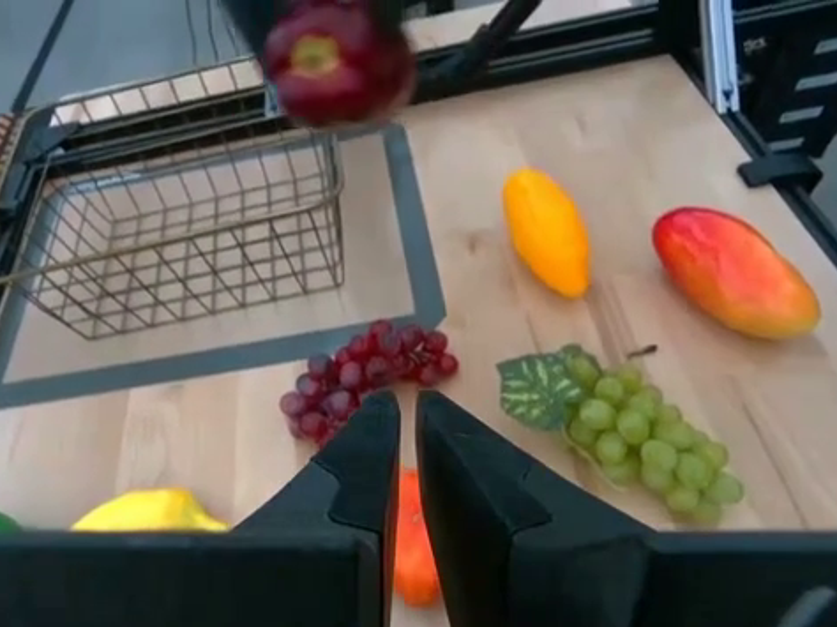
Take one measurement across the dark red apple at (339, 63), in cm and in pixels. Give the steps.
Actual span ≈ 6.4 cm
Endpoints: (263, 63), (414, 63)
Span in pixels = 414 − 263 = 151 px
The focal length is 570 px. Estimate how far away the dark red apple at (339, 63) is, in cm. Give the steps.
Distance from the camera = focal length × actual span ÷ span in pixels = 570 × 6.4 ÷ 151 = 24.2 cm
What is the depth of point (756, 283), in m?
0.37
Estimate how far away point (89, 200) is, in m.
0.63
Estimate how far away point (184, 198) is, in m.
0.60
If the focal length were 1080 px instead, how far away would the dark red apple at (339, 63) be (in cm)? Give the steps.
Distance from the camera = focal length × actual span ÷ span in pixels = 1080 × 6.4 ÷ 151 = 45.8 cm
